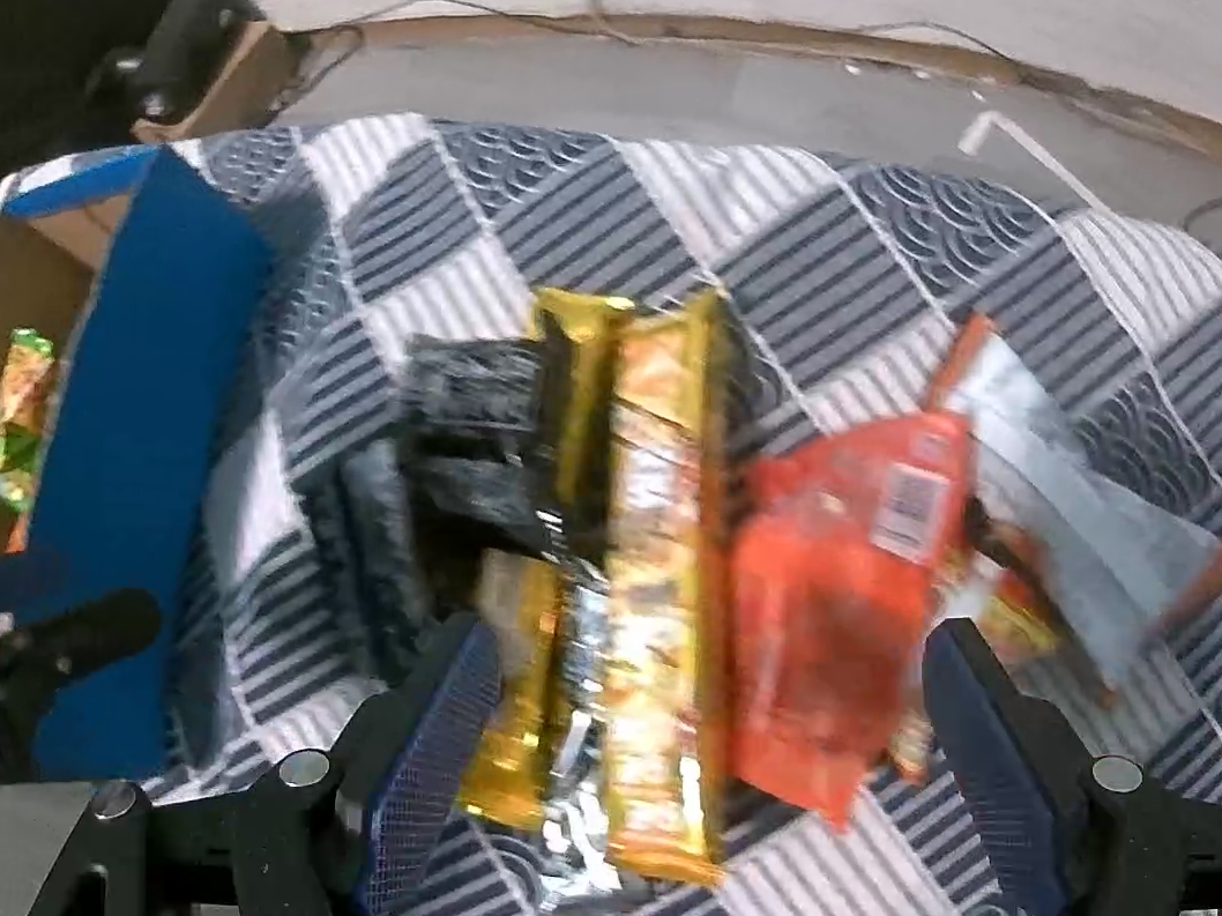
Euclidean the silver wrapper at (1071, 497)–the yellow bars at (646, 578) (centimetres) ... 15.5
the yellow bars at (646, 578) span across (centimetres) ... 4.0
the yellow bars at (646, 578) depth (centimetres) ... 24.7
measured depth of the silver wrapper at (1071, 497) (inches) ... 9.1
